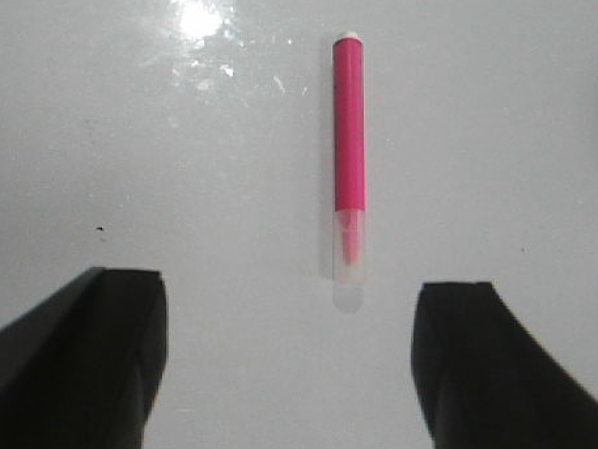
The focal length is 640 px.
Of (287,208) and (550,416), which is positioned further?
(287,208)

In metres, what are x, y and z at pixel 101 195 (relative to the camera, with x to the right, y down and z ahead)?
(-0.096, -0.014, 0.313)

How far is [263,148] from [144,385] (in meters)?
0.234

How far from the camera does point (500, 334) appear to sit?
9.9cm

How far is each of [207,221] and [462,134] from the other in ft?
0.471

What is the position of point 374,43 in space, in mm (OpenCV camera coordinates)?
(42, -100, 348)

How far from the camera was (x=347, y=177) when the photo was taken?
317 millimetres

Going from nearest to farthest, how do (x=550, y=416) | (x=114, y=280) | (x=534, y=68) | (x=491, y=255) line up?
(x=550, y=416)
(x=114, y=280)
(x=491, y=255)
(x=534, y=68)

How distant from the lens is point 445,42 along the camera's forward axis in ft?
1.158

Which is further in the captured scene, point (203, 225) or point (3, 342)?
point (203, 225)

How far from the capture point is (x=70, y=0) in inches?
13.07

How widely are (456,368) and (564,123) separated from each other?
29.7 centimetres

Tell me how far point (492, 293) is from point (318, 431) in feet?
0.694

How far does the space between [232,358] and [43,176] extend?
126 millimetres

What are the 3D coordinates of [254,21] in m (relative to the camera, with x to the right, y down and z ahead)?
(-0.024, -0.110, 0.342)

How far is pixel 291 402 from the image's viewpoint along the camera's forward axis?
12.00 inches

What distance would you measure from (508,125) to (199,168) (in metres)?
0.168

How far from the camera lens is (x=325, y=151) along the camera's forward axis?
1.089 ft

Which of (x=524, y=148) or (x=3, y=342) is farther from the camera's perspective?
(x=524, y=148)

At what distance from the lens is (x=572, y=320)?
329 millimetres

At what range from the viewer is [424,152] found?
338 millimetres

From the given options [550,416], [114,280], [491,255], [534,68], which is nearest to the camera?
[550,416]

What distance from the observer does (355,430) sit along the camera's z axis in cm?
30.6
